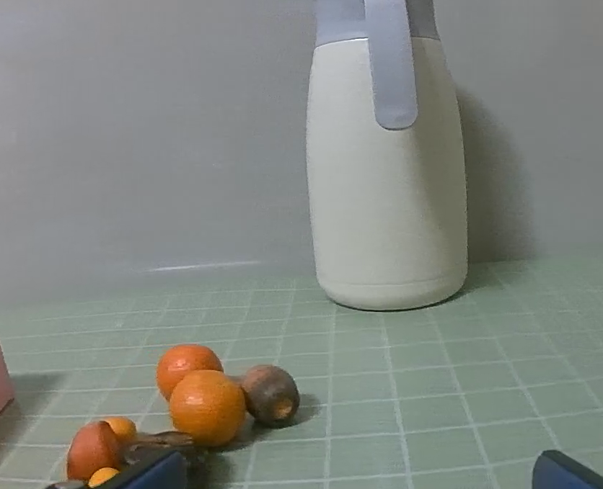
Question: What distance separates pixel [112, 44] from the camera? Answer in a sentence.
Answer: The depth of pixel [112, 44] is 20.1 inches.

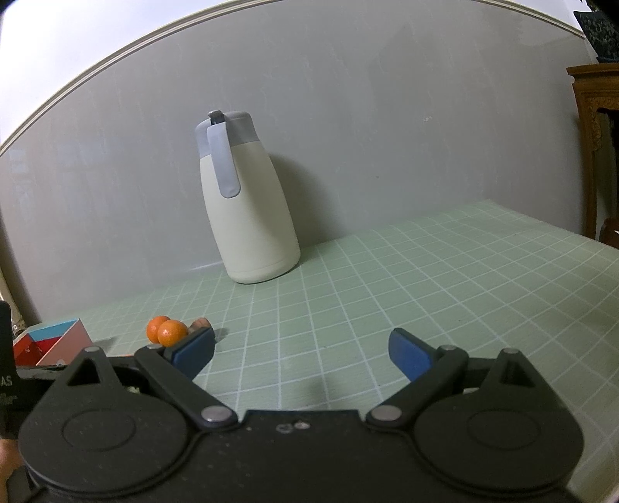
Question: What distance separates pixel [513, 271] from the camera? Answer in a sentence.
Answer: The depth of pixel [513, 271] is 10.5 inches.

